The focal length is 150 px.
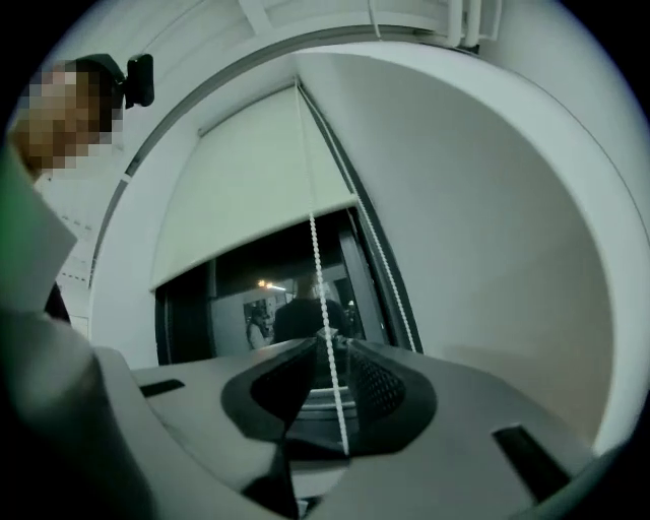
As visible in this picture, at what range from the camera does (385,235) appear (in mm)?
262

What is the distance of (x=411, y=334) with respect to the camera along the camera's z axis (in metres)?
0.207

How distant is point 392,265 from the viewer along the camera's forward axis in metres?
0.244

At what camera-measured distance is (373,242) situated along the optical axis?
0.859 ft

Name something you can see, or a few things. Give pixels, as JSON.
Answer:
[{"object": "white roller blind", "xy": [244, 183]}, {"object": "chain", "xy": [316, 254]}]

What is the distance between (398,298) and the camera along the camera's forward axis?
227 millimetres

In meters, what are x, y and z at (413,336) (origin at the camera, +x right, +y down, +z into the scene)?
(0.136, 0.120, 0.205)

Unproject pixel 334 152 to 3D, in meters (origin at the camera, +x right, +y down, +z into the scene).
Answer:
(0.022, -0.277, 0.352)

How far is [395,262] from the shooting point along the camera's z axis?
24.4cm

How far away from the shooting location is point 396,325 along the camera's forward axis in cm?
21.9

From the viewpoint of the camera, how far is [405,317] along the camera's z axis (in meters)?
0.217
